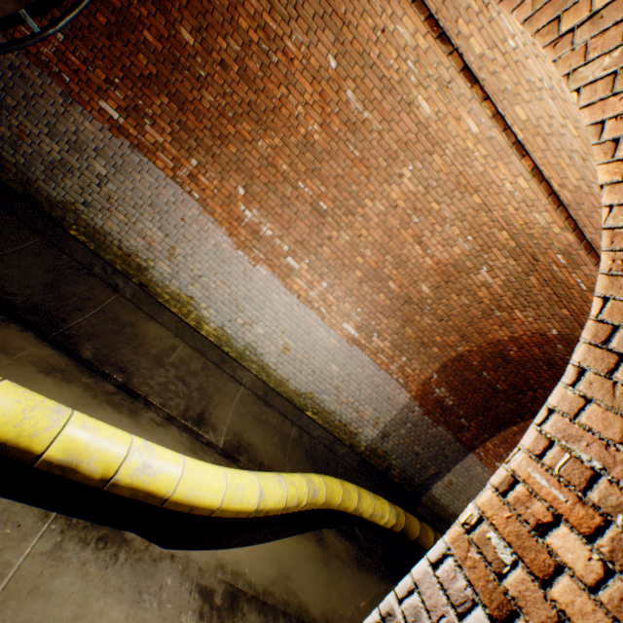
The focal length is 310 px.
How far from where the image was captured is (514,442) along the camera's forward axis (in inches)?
274

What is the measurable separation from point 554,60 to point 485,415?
665cm

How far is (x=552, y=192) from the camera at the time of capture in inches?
115

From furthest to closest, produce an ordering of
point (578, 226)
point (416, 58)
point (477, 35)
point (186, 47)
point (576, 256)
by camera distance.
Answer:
point (186, 47) → point (576, 256) → point (578, 226) → point (416, 58) → point (477, 35)

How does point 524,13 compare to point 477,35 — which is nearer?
point 524,13

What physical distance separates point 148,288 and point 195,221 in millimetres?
1355

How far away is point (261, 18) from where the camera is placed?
143 inches

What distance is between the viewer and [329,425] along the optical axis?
246 inches

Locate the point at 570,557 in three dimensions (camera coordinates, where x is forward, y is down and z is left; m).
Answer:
(0.88, 0.70, -0.74)

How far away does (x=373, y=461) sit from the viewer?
6.62m

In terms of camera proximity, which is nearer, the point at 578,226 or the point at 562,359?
the point at 578,226

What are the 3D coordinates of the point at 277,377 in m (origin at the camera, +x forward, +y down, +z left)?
(5.84, 1.23, 0.63)

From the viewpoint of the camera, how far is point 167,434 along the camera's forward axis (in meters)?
3.97

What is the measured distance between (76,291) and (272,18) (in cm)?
434

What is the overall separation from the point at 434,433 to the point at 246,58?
24.0 feet

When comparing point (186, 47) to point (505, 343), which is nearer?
point (186, 47)

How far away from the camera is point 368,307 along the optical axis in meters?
5.70

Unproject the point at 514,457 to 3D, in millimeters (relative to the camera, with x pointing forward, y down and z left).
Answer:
(1165, 544, -759)

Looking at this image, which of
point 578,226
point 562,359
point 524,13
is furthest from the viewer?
point 562,359

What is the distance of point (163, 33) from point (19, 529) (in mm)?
5514

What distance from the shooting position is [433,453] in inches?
268

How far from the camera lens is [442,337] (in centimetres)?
589

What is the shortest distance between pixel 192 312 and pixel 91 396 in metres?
2.06
